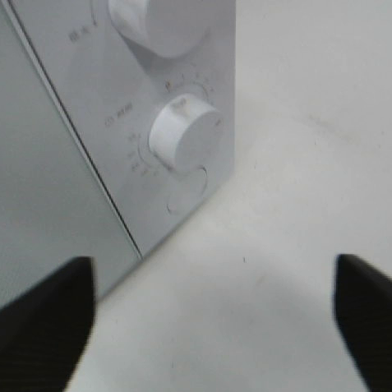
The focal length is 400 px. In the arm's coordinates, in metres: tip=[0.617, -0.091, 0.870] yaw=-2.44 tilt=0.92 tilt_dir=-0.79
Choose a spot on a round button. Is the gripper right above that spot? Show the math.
Round button: at (185, 191)
Where the gripper would land: (231, 361)
Error right in the image ≈ -0.027 m
Error up in the image ≈ 0.098 m
Image right, in the arm's axes = (cos(yaw), sin(yaw)) = (cos(-2.44), sin(-2.44)) = (-0.764, -0.645)
Image up, in the arm's axes = (-sin(yaw), cos(yaw)) = (0.645, -0.764)
Move = error right × image right + error up × image up = -0.027 × (-0.764, -0.645) + 0.098 × (0.645, -0.764) = (0.084, -0.057) m
Target = tip + move = (0.617, -0.091) + (0.084, -0.057) = (0.701, -0.148) m
Length of the move = √(0.084² + (-0.057)²) = 0.102 m
Lined up (within 0.02 m)? 0.102 ≥ 0.02, so no
